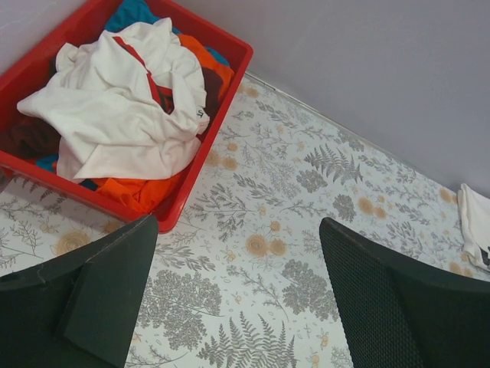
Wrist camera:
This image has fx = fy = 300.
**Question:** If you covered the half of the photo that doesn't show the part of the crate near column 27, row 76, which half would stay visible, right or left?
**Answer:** Left.

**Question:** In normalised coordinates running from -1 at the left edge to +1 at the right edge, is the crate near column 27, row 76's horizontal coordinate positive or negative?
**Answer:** Negative.

